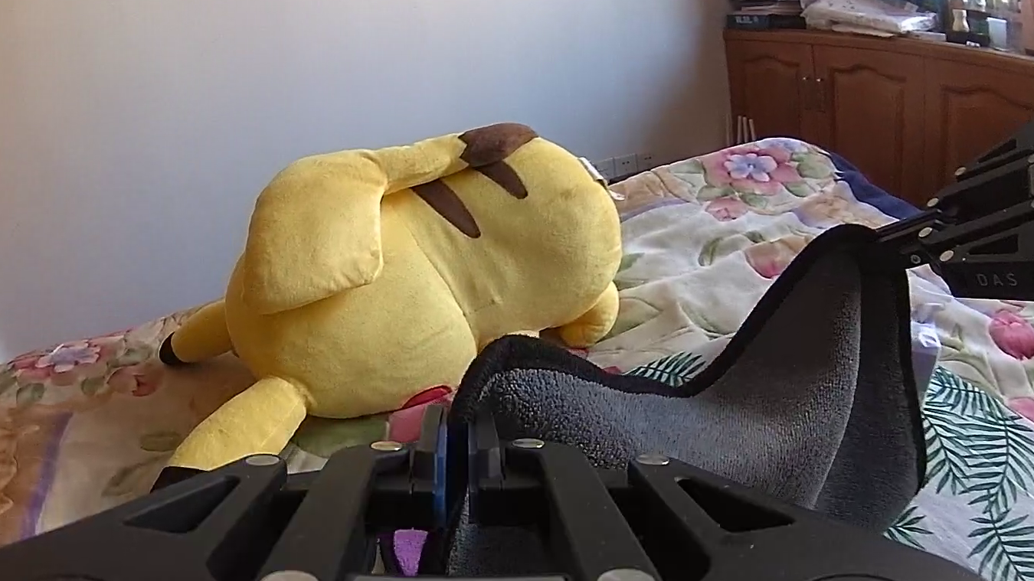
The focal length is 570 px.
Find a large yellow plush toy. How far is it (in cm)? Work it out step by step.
Pixel: (425, 285)
Edge pixels: (329, 153), (415, 400)
Apparent size = √((415 − 329)² + (400 − 153)²) = 262 px
Real size ≈ 22.4 cm
Distance from the camera = focal length × real size ÷ apparent size = 570 × 22.4 ÷ 262 = 48.7 cm
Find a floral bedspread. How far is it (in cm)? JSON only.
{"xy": [710, 231], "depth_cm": 71.8}
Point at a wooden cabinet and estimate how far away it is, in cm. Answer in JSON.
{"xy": [878, 101], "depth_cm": 111.9}
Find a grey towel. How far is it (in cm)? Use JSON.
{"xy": [764, 392], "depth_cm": 20.9}
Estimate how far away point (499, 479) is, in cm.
9.7
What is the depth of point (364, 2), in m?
1.304
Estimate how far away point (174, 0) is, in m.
1.152
